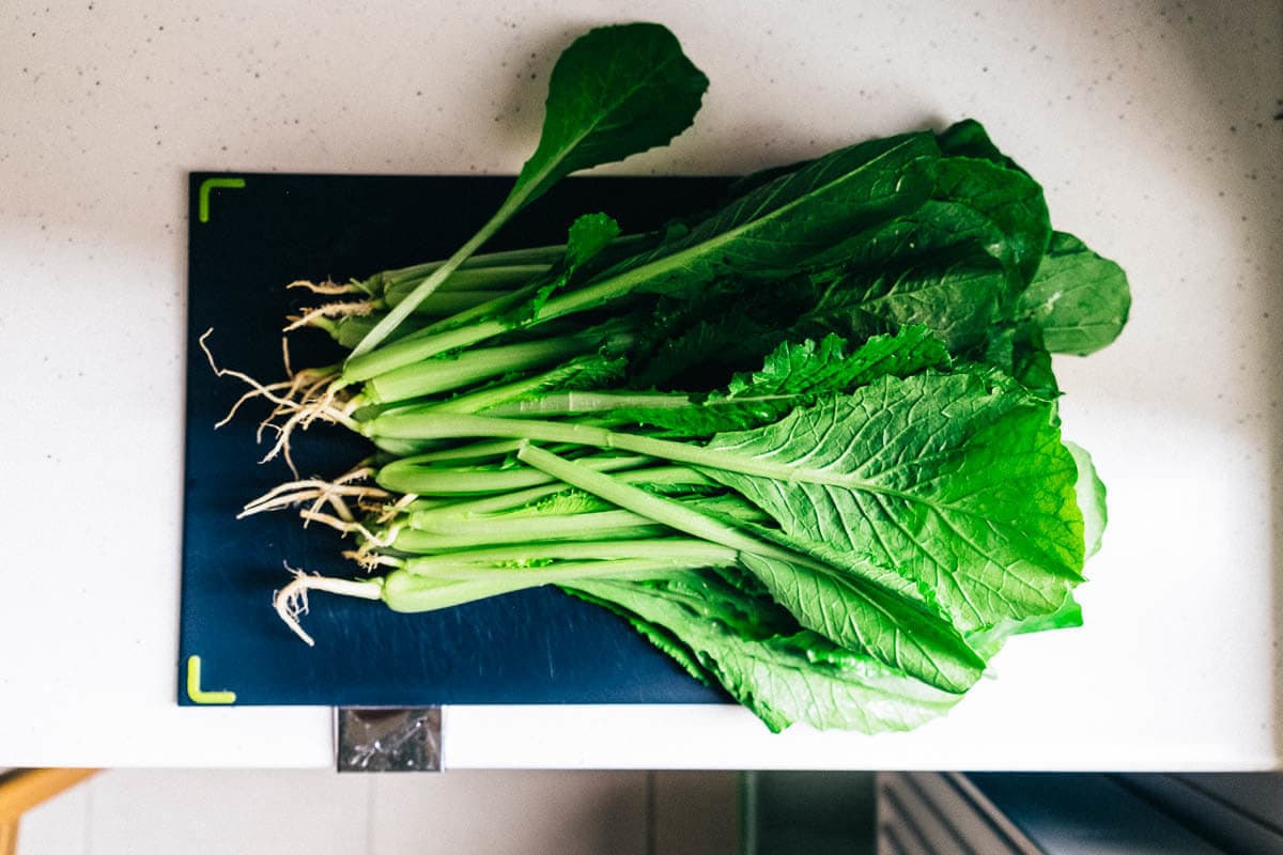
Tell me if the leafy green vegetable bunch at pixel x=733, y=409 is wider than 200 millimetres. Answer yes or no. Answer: yes
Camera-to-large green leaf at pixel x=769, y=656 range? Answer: 443 millimetres
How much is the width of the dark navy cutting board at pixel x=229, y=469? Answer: 230 millimetres
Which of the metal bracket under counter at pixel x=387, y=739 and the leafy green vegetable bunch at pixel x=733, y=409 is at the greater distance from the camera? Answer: the metal bracket under counter
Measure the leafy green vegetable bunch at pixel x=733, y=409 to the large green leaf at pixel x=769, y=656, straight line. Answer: 113 millimetres
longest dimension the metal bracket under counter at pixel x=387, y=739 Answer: 45 millimetres
